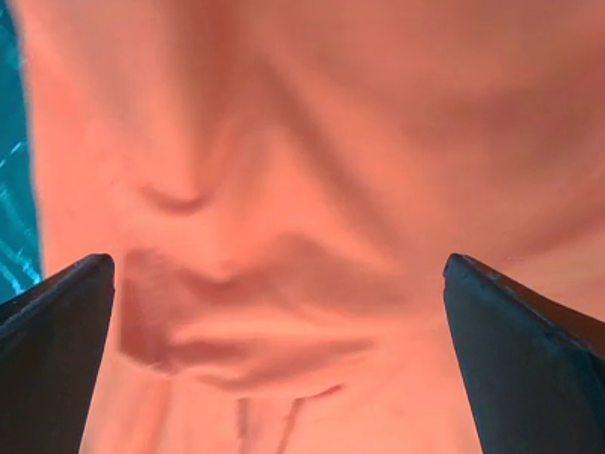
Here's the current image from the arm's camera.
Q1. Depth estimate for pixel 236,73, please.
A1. 17.5 cm

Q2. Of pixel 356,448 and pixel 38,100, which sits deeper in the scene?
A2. pixel 356,448

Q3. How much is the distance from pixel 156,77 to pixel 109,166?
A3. 4.7 cm

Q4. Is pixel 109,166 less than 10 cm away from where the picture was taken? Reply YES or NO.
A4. NO

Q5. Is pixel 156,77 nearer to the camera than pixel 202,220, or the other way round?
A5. pixel 156,77

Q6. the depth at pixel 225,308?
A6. 20.9 cm

